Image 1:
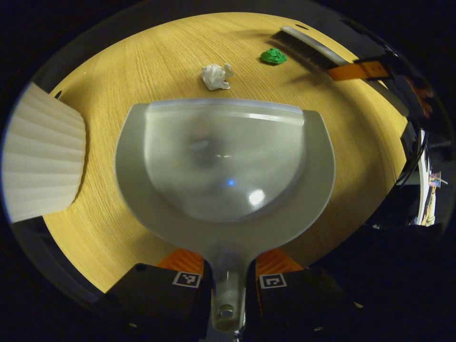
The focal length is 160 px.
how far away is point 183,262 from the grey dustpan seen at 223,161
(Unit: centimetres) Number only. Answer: 11.4
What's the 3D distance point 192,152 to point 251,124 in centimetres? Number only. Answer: 7.1
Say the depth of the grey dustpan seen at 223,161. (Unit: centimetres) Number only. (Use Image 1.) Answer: 15.8
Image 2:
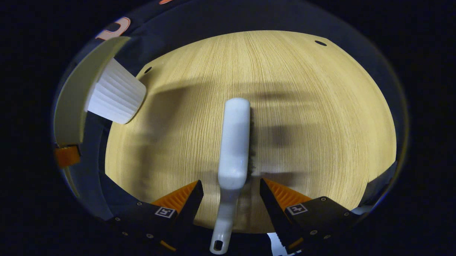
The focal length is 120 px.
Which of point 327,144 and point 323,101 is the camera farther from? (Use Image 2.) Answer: point 323,101
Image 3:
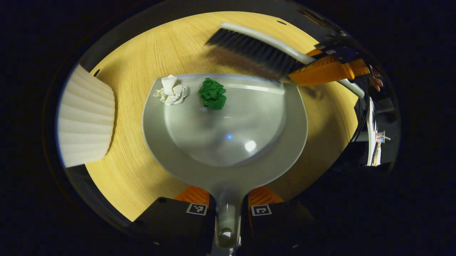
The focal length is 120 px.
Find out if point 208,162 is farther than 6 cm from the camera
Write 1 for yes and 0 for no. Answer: 1
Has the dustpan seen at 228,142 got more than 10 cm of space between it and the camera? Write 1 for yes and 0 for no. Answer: 1
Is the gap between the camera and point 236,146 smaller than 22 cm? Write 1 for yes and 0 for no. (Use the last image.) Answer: 1
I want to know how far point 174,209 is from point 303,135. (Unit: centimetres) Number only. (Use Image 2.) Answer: 18.9
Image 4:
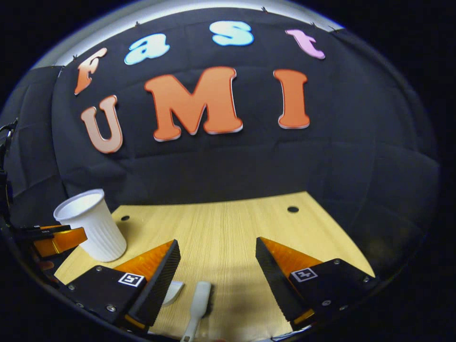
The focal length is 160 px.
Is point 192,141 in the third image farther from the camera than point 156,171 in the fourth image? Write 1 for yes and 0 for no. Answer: 0
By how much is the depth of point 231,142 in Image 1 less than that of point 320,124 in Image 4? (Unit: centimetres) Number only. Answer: 29.4
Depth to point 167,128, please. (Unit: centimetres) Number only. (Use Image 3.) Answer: 15.5
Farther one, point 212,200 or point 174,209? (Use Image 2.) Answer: point 212,200
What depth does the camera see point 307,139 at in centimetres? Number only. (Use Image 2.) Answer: 14.7
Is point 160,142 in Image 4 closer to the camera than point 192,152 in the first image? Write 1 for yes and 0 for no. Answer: 0
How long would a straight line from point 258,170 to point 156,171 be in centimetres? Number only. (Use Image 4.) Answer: 36.2
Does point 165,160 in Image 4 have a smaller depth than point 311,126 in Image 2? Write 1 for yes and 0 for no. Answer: 0
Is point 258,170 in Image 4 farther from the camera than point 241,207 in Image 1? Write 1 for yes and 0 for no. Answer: 1
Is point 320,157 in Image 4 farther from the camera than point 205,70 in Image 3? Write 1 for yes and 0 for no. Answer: 1
